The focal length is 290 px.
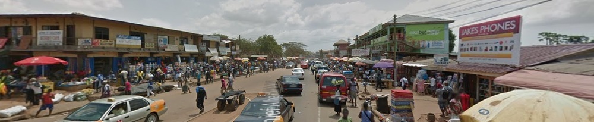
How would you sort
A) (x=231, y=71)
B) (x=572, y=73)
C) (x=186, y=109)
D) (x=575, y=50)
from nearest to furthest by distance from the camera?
(x=572, y=73)
(x=575, y=50)
(x=186, y=109)
(x=231, y=71)

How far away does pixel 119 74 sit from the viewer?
20266mm

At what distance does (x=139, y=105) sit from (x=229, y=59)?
39.4 m

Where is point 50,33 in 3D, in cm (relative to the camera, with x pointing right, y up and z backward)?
(-1666, 184, -1978)

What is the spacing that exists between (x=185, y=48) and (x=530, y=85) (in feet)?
108

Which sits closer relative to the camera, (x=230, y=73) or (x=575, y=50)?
(x=575, y=50)

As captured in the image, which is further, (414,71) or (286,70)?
(286,70)

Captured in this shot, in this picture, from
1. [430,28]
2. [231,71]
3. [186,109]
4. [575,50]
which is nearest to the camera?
[575,50]

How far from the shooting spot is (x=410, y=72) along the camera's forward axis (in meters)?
25.0

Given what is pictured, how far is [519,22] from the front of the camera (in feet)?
33.6

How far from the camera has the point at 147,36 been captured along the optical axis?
29141 millimetres

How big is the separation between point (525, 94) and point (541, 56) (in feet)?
29.4

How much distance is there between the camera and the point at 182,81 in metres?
22.9

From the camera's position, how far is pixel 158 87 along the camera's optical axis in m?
19.6

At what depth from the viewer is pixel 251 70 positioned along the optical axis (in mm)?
38688

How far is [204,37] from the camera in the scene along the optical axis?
38469 millimetres

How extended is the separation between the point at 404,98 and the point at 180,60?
31005mm

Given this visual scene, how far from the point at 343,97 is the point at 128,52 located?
2056 centimetres

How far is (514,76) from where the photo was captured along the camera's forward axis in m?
8.94

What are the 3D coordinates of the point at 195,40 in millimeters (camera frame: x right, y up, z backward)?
(-13528, 2682, -38906)

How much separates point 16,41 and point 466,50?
2892cm

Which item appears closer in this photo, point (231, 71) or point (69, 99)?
point (69, 99)

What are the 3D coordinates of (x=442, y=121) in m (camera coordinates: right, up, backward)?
(5.33, -2.20, -10.74)
